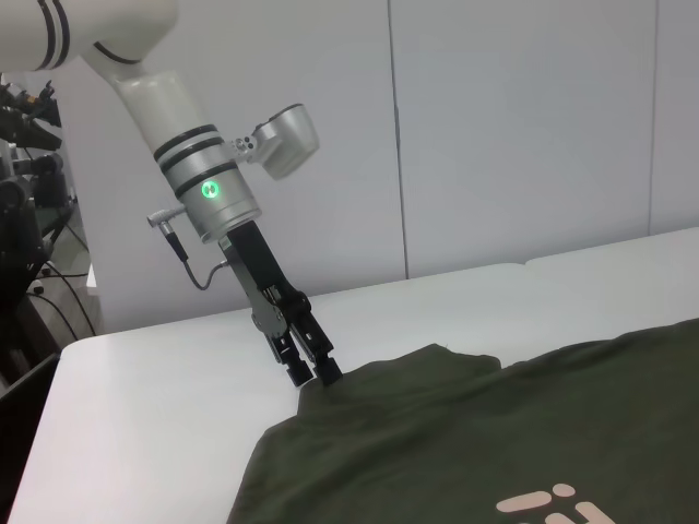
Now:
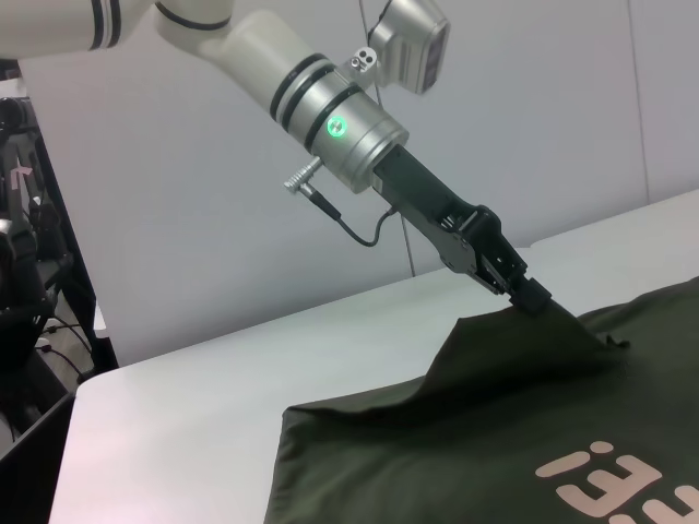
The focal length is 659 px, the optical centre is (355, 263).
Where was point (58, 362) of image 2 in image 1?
[47, 309]
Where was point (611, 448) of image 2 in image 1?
[571, 488]
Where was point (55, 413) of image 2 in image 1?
[38, 372]
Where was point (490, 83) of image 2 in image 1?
[509, 97]
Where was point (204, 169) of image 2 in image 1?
hidden
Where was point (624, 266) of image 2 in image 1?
[614, 299]
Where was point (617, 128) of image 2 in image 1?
[628, 157]
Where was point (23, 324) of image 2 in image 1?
[17, 270]
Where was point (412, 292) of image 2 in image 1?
[403, 295]
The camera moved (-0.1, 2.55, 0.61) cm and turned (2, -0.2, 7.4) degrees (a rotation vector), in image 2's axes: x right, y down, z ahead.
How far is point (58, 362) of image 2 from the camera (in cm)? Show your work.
Match in image 1: (47, 309)
Lens distortion: small
With the camera's turn undone = (47, 309) rotated by (-2, 0.2, -7.4) degrees = (59, 371)
Disparity in y = 371 - 362 = 9 px, too small to triangulate
Estimated depth: about 185.2 cm
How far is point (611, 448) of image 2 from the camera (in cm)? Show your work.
Match in image 1: (571, 488)
Lens distortion: small
With the camera's turn undone = (571, 488) rotated by (-2, 0.2, -7.4) degrees = (605, 484)
Disparity in y = 484 - 448 = 36 px
Pixels from centre = 484 - 263 = 221 px
Depth = (focal length * move down - pixels from centre * move ahead) / disparity = (659 * 2.55 - 221 * 0.61) / 36 = (1680.45 - 134.81) / 36 = 1545.64 / 36 = 42.9 cm
